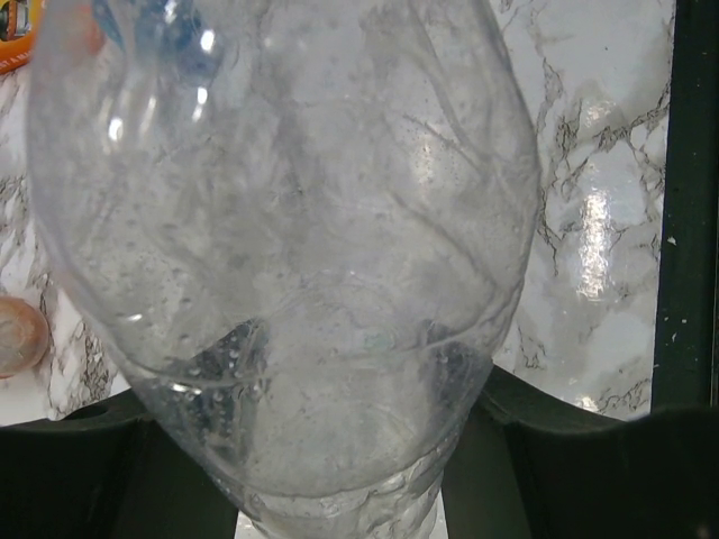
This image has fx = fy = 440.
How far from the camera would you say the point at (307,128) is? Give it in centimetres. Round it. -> It's 36 centimetres away.
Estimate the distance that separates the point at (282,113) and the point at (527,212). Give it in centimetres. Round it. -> Estimated: 21 centimetres.
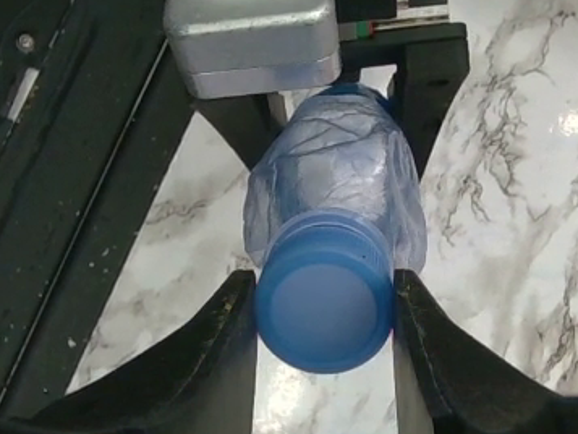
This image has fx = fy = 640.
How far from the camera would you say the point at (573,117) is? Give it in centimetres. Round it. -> It's 45 centimetres away.
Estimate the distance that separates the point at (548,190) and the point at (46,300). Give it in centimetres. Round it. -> Estimated: 35 centimetres.
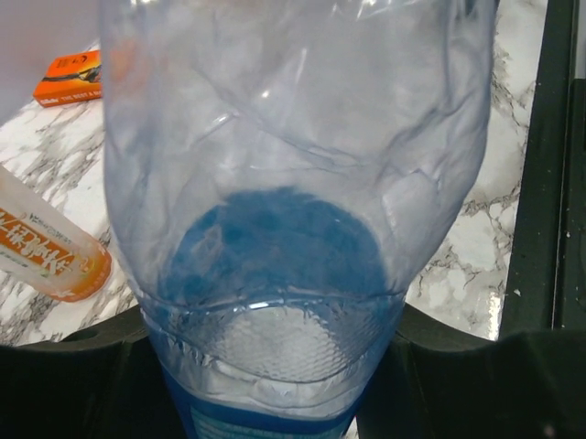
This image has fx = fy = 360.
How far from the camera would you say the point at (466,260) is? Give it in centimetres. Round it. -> It's 30 centimetres away.
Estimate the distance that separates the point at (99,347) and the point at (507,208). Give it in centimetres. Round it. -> Estimated: 34 centimetres.
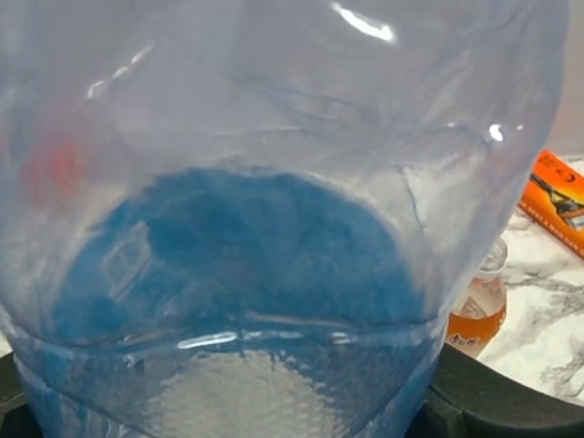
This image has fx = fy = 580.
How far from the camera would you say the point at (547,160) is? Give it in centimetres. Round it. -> It's 78 centimetres away.
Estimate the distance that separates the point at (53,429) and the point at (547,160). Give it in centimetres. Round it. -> Estimated: 80 centimetres.
